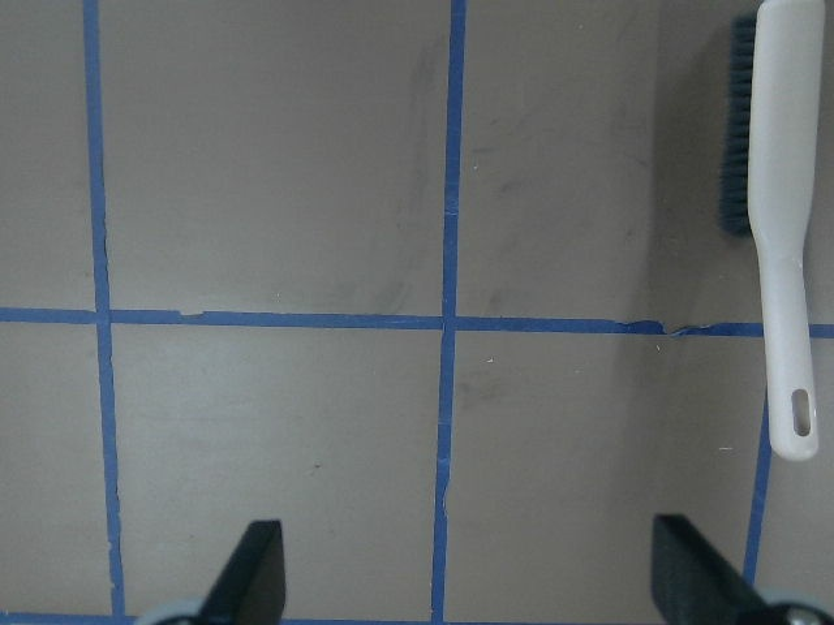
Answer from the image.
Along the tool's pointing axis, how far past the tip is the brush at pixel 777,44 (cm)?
~20.9 centimeters

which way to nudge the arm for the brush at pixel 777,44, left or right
right

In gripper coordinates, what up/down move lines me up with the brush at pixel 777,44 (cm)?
19.7 centimeters up

